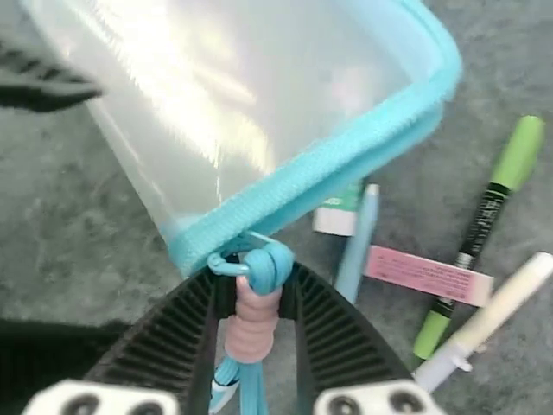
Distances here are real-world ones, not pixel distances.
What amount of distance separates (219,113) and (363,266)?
10.3 centimetres

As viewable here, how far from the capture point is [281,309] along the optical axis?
0.123m

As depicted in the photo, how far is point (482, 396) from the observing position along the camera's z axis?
21.3cm

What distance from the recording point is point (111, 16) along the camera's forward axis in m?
0.191

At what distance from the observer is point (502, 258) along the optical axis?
21.5 cm

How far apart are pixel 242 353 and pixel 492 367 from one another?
15.9cm

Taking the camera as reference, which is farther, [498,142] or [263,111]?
[498,142]

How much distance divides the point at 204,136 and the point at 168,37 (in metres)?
0.059

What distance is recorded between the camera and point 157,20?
193 mm

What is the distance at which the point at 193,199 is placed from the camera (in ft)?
0.590

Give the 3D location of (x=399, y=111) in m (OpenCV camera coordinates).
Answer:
(0.039, -0.033, 0.133)

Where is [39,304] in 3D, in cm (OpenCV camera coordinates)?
(-11.8, 4.7, 18.8)

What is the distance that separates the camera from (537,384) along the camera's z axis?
21.7 centimetres

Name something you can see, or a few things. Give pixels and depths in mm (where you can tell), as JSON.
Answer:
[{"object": "green marker", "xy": [488, 225], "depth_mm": 204}, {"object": "pink eraser", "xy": [423, 273], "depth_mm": 191}, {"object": "light blue pen", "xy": [356, 243], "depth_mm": 195}, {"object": "knotted blue cord", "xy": [266, 264]}, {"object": "white pen", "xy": [492, 316], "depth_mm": 204}]

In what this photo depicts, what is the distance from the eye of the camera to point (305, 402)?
0.268 ft

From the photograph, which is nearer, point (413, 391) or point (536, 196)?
point (413, 391)

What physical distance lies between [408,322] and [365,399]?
0.144 m

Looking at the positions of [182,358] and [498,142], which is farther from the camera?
[498,142]
